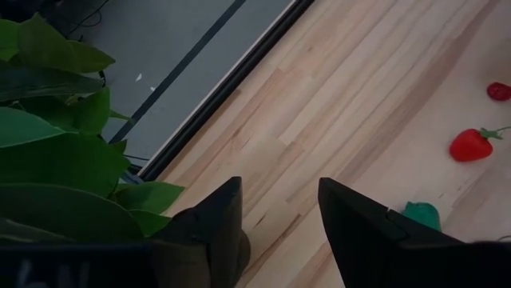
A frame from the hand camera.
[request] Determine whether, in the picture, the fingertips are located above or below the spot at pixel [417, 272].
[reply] above
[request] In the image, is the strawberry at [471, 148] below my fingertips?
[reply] no
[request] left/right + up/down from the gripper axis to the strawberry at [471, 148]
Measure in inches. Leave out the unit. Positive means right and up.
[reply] +10.4, -2.3
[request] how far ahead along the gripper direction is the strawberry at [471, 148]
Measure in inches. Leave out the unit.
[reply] 8.4
